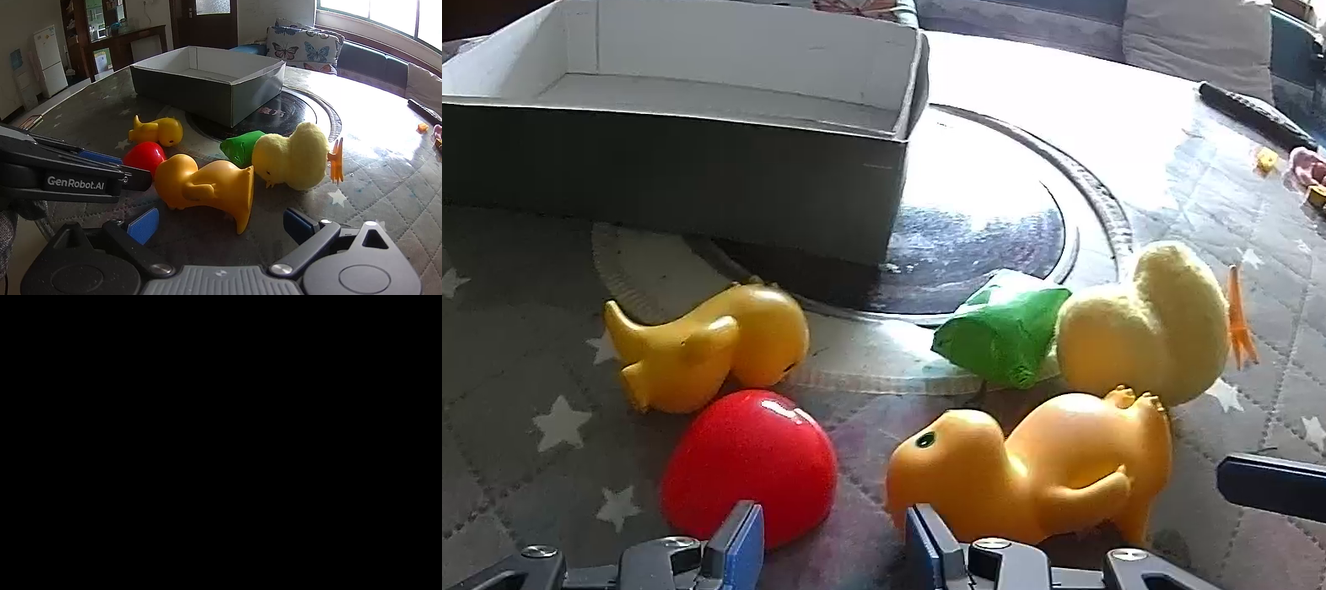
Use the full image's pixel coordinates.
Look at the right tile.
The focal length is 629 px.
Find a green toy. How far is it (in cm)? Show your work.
Location: (1000, 334)
Edge pixels: (949, 315), (1054, 341)
Apparent size = sqrt((1054 - 949)**2 + (341 - 315)**2) = 108 px
Physical size ~ 4.4 cm
Distance = focal length * physical size / apparent size = 629 * 4.4 / 108 = 25.6 cm
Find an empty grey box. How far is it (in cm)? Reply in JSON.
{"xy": [663, 152], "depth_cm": 27.3}
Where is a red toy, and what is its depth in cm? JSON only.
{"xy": [753, 469], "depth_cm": 18.9}
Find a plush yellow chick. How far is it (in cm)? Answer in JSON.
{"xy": [1143, 321], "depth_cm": 22.0}
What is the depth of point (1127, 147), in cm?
45.3
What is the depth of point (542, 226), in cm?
30.6
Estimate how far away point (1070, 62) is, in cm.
60.2
